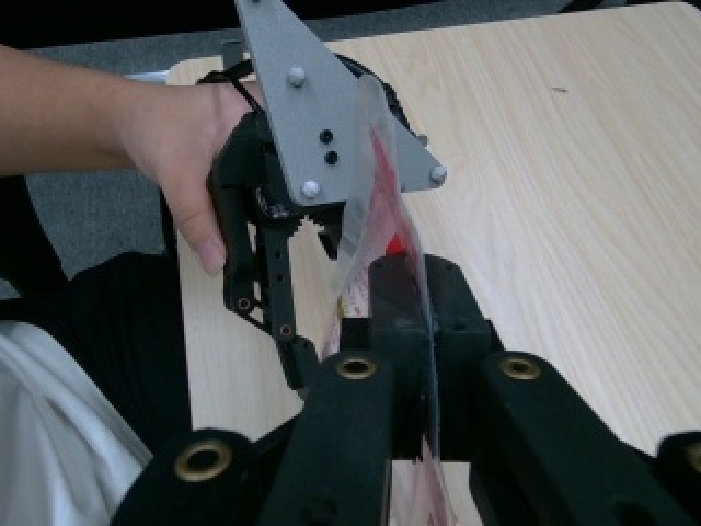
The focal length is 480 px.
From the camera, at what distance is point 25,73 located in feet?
0.862

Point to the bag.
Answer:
(371, 220)

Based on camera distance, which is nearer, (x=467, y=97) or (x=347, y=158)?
(x=347, y=158)

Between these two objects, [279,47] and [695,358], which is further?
[695,358]

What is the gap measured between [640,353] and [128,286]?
448 mm

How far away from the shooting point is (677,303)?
14.40 inches

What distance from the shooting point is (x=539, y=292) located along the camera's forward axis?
1.210 feet

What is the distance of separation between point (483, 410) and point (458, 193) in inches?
13.88

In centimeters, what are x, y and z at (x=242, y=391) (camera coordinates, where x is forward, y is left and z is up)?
(33.6, 7.6, -9.0)

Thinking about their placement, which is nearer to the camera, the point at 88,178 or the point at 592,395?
the point at 592,395

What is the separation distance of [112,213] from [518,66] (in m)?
0.962

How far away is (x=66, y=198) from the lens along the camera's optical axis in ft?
3.699

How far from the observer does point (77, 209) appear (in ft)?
3.665

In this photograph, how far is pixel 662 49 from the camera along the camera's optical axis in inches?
19.33

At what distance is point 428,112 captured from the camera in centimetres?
44.7

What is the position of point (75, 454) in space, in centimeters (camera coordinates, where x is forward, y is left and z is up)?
(34.2, 19.5, -13.6)

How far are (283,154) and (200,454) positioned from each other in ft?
0.388

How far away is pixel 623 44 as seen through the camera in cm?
49.3
